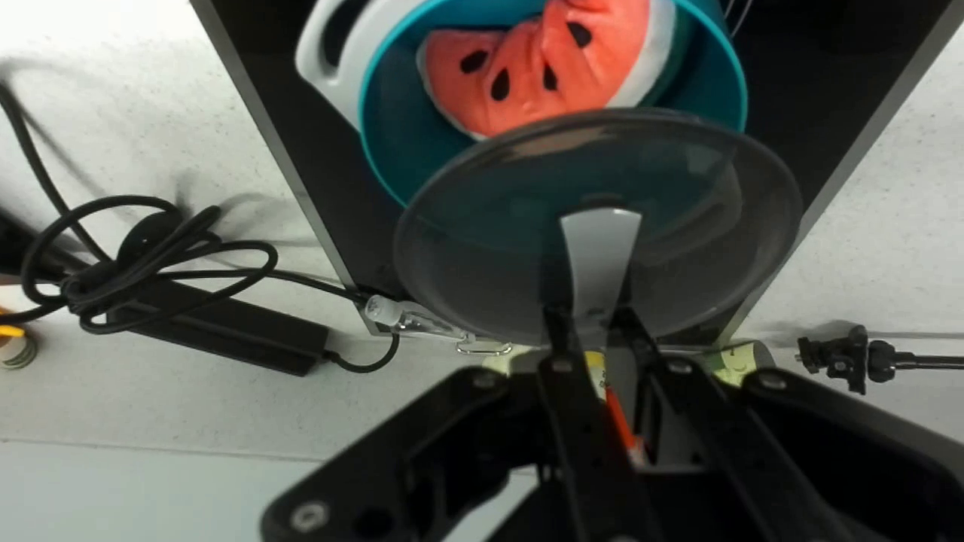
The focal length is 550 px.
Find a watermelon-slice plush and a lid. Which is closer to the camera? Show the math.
Watermelon-slice plush: pixel (527, 75), depth ≈ 19.4 cm
Lid: pixel (483, 233), depth ≈ 15.4 cm
Depths: 15.4 < 19.4
Closer to the camera: lid
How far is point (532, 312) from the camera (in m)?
0.18
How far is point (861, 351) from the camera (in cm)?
40.6
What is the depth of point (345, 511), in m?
0.09
